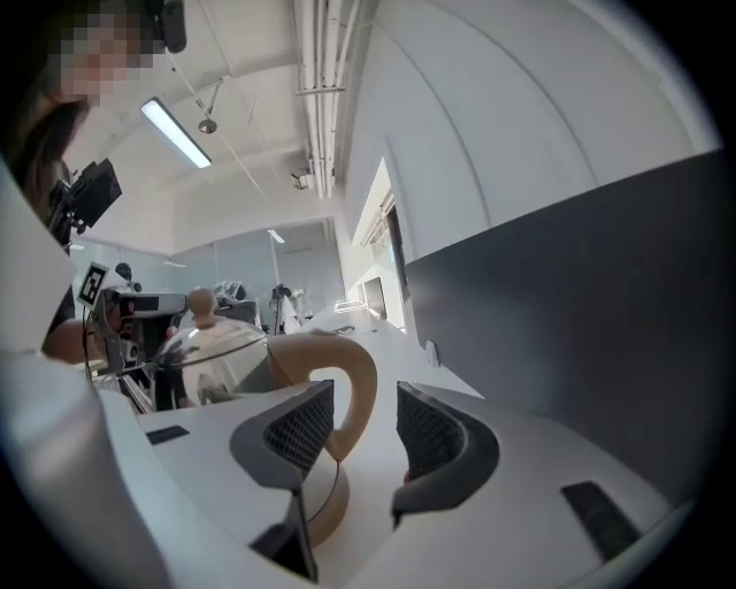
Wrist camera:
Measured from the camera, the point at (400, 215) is 90.1 centimeters away.
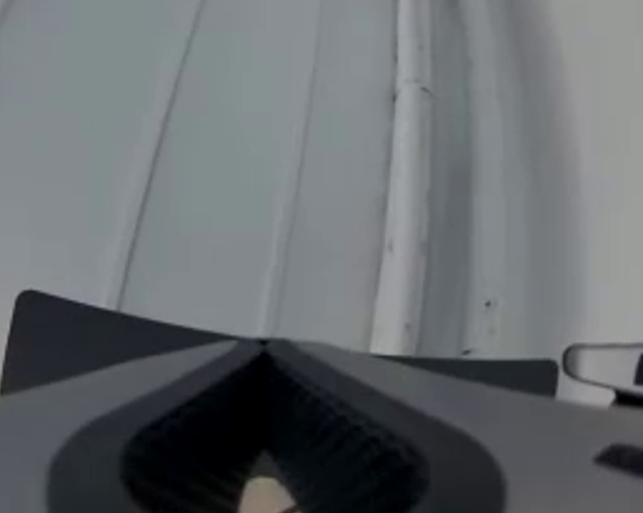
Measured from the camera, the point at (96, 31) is 63.0 centimeters away.
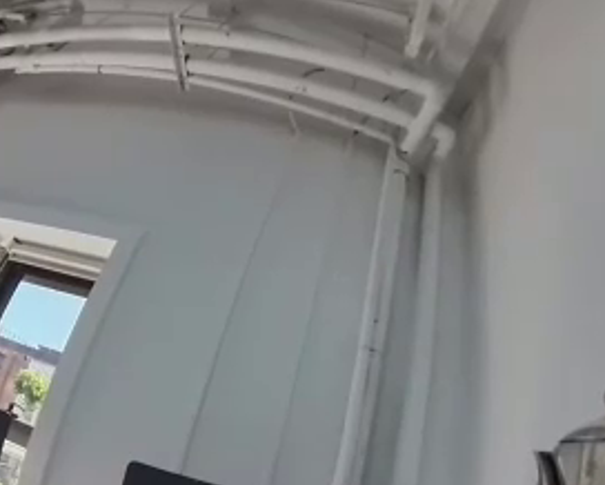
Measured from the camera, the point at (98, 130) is 178.6 centimeters away.
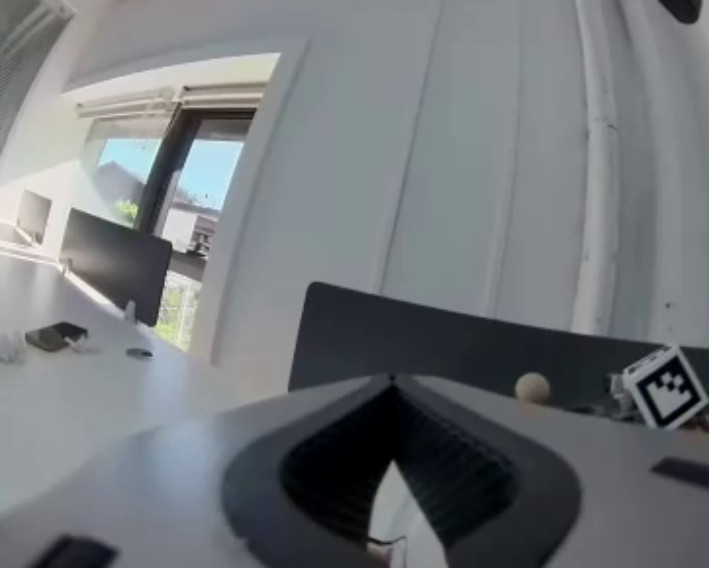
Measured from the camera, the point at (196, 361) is 67.6 centimeters away.
